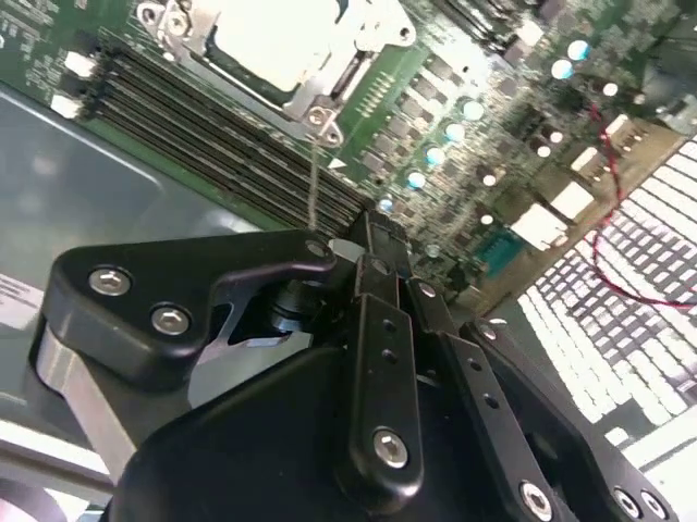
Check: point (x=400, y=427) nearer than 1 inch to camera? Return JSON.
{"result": false}
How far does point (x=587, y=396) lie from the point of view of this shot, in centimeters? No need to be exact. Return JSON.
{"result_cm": 16}
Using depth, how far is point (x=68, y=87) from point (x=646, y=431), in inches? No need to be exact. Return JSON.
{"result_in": 10}
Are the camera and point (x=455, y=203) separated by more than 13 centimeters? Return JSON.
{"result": true}
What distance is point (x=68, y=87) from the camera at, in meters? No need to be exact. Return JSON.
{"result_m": 0.18}
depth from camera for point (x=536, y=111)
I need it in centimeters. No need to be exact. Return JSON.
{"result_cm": 20}
